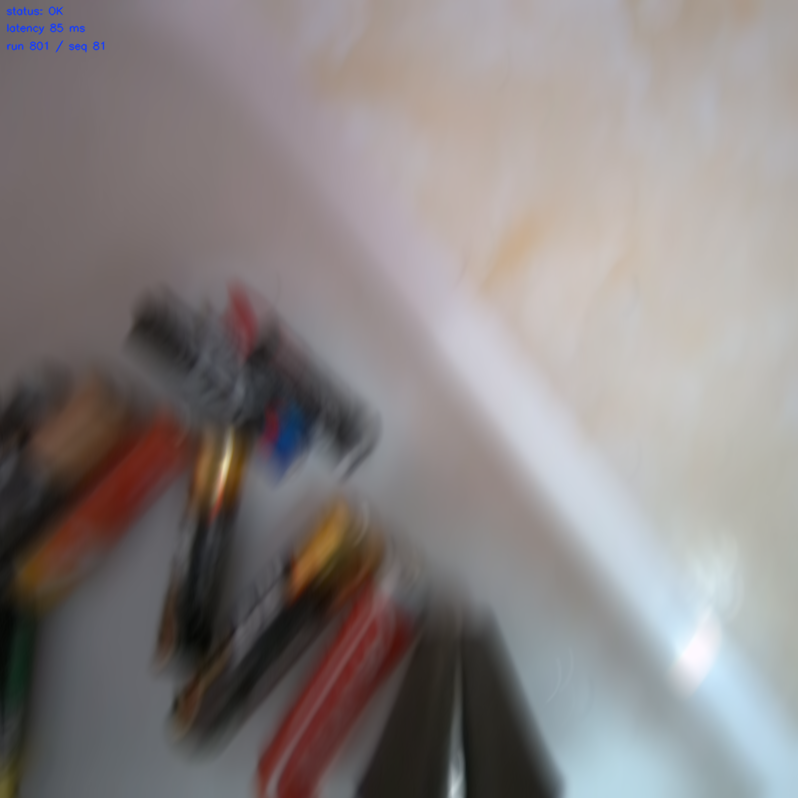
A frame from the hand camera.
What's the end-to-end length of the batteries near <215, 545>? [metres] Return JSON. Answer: {"answer_m": 0.045}
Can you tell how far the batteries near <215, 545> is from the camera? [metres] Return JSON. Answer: {"answer_m": 0.092}
